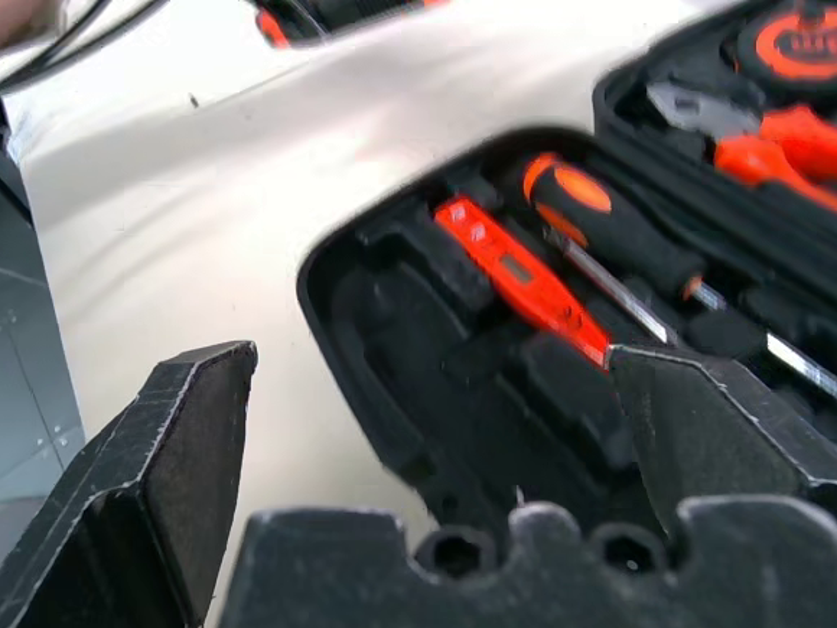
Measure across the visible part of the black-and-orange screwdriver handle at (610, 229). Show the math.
Actual span: about 2.5 cm
Endpoints: (595, 254), (629, 200)
Apparent span = sqrt((629 - 595)^2 + (254 - 200)^2) = 64 px
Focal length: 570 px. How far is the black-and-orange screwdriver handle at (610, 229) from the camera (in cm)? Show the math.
Distance from the camera = focal length * actual span / apparent span = 570 * 2.5 / 64 = 22.3 cm
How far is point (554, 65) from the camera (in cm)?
30.2
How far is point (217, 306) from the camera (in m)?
0.258
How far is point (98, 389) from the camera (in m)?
0.245
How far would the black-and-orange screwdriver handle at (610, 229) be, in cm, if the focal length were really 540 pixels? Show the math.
Distance from the camera = focal length * actual span / apparent span = 540 * 2.5 / 64 = 21.1 cm
